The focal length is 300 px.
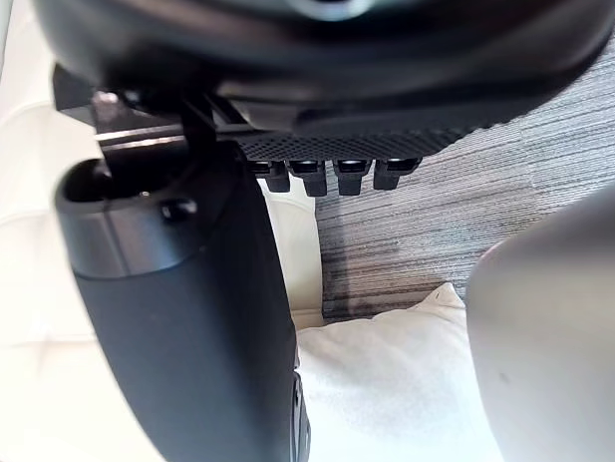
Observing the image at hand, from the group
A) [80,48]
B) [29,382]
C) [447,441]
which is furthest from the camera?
[29,382]

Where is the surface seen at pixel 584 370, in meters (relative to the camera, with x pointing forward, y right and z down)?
(0.069, 0.067, 0.034)

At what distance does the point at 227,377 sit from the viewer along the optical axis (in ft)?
0.17

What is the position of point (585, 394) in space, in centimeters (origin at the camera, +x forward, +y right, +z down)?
(6.8, 6.7, 3.9)

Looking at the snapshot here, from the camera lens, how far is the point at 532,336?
0.08 metres

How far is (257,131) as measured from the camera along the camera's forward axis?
6.3 cm

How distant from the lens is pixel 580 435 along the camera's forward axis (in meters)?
0.07

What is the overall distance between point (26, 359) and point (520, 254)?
60.5 cm

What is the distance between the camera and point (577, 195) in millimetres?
481

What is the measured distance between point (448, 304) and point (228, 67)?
1.847ft

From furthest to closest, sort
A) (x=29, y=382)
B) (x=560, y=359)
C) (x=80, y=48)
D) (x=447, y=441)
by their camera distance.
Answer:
(x=29, y=382), (x=447, y=441), (x=560, y=359), (x=80, y=48)

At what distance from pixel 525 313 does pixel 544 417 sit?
0.088 feet

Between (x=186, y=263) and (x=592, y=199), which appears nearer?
(x=186, y=263)

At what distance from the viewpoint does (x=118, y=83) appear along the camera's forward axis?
47 millimetres

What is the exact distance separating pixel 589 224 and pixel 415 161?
0.167ft

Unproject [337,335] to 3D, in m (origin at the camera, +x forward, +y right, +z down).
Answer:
(0.371, 0.038, 0.130)

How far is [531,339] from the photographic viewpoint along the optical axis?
0.08 meters

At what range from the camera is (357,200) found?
2.176 ft

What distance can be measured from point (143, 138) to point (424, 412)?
40.0cm

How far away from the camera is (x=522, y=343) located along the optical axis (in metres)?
0.08

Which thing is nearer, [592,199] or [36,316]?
[592,199]

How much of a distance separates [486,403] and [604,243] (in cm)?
6.2

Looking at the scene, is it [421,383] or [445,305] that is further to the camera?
[445,305]
